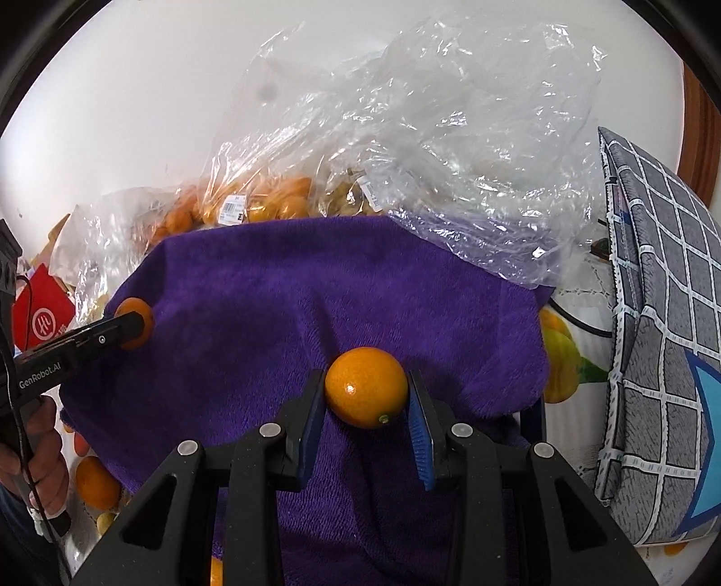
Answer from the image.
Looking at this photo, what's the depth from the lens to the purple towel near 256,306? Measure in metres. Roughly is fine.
0.19 m
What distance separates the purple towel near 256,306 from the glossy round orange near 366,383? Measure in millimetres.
123 mm
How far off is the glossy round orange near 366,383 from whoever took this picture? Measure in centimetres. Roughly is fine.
10 cm
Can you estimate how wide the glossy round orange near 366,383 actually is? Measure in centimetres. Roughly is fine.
3 cm
